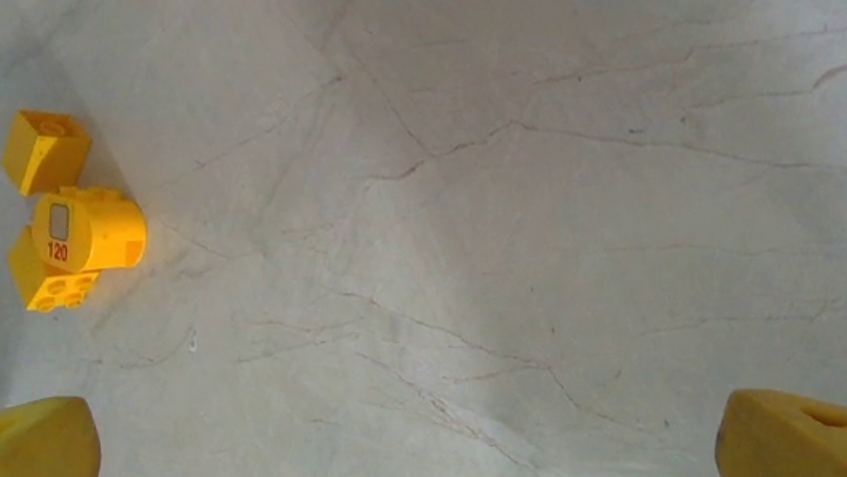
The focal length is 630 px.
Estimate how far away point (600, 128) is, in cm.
20.6
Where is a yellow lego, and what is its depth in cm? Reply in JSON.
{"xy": [47, 149], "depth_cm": 35.8}
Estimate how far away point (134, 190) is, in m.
0.351
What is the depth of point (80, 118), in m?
0.383
